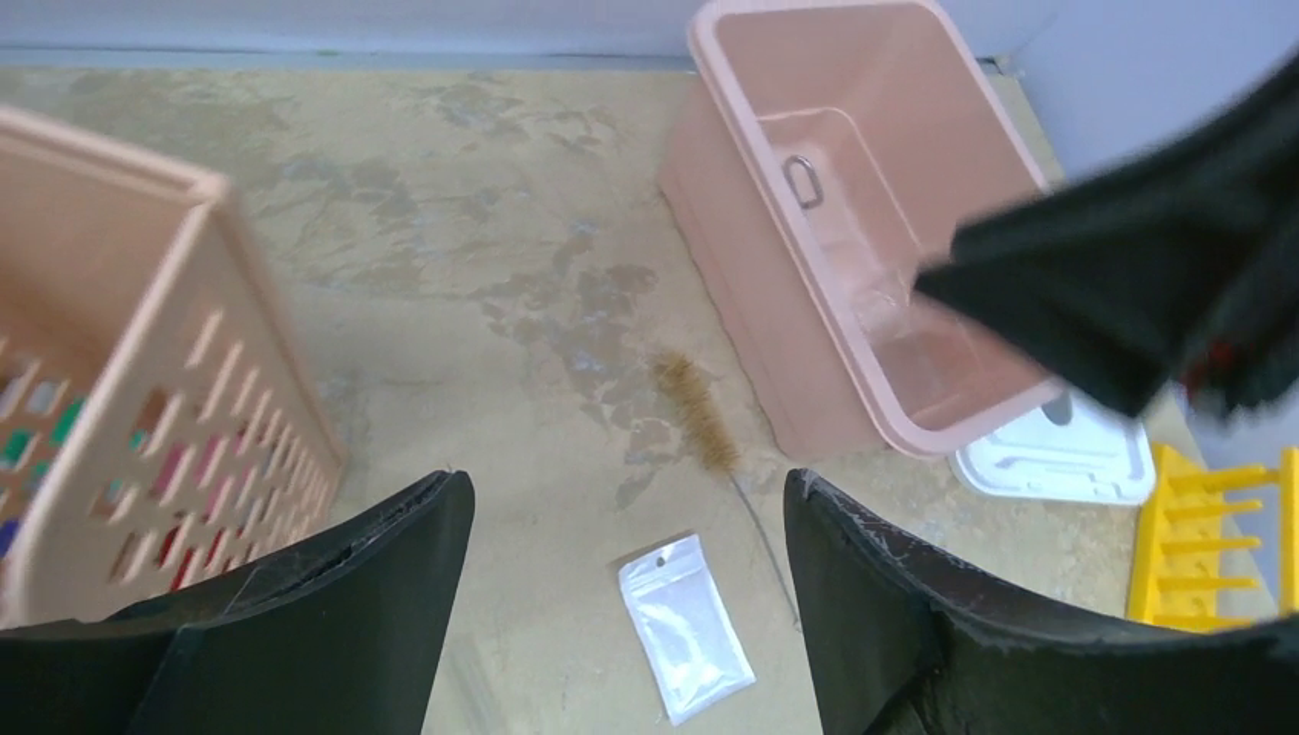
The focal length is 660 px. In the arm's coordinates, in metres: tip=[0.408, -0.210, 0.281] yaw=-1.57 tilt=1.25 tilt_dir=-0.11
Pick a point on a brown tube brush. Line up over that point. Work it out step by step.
Brown tube brush: at (697, 411)
Where the gripper would land: (494, 584)
Gap right in the picture: about 0.126 m
Gap up in the picture: about 0.120 m
Picture right, in the arm's axes = (cos(yaw), sin(yaw)) = (cos(-1.57), sin(-1.57)) = (0.001, -1.000)
Picture up, in the arm's axes = (-sin(yaw), cos(yaw)) = (1.000, 0.001)
Move = gap right * picture right + gap up * picture up = 0.126 * (0.001, -1.000) + 0.120 * (1.000, 0.001) = (0.120, -0.126) m
Goal = tip + move = (0.408, -0.210) + (0.120, -0.126) = (0.528, -0.336) m
Distance to move = sqrt(0.120^2 + (-0.126)^2) = 0.174 m
Lined up before the move (within 0.02 m)? 0.174 >= 0.02, so no
